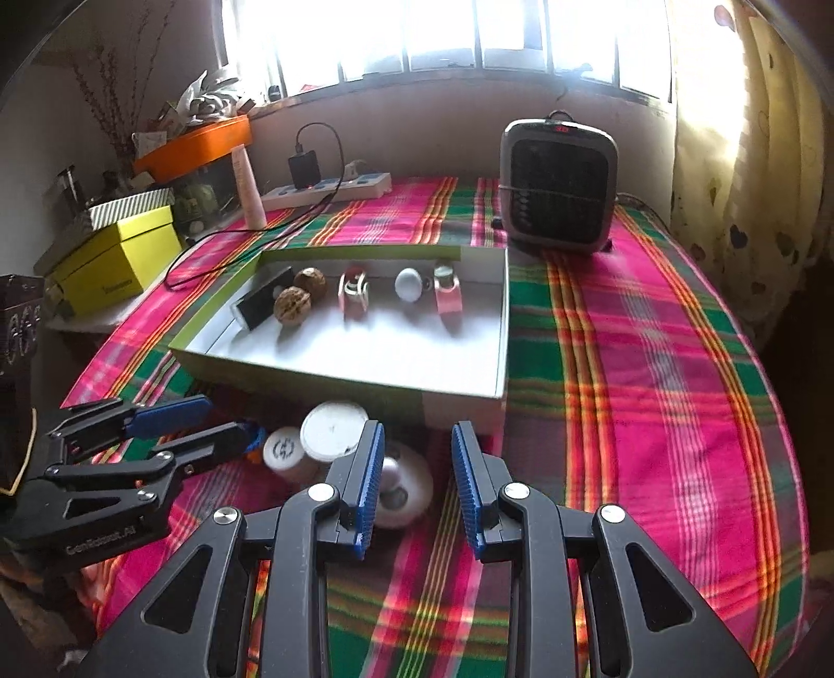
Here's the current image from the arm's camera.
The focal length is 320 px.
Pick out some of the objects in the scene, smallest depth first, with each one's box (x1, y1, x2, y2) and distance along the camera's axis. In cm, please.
1. white round device: [374, 440, 433, 529]; 13.7 cm
2. shallow green white box: [169, 245, 509, 433]; 21.2 cm
3. walnut: [274, 286, 311, 326]; 23.6 cm
4. white ball: [395, 268, 423, 303]; 24.1 cm
5. gray portable heater: [500, 118, 618, 253]; 24.7 cm
6. walnut: [293, 267, 328, 302]; 25.2 cm
7. orange box: [133, 115, 252, 184]; 41.3 cm
8. white power strip: [262, 173, 391, 211]; 46.0 cm

